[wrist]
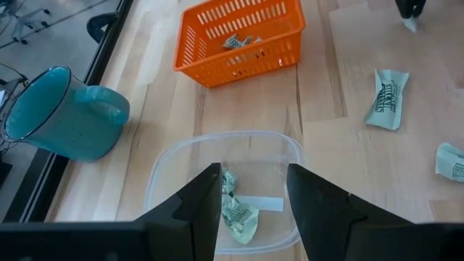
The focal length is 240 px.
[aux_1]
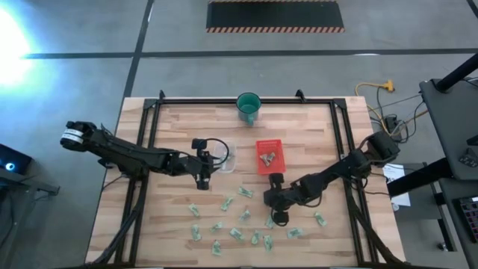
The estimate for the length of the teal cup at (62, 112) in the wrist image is 135 mm.
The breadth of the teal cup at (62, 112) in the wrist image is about 94 mm.
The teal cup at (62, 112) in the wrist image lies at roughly 270 mm from the camera.
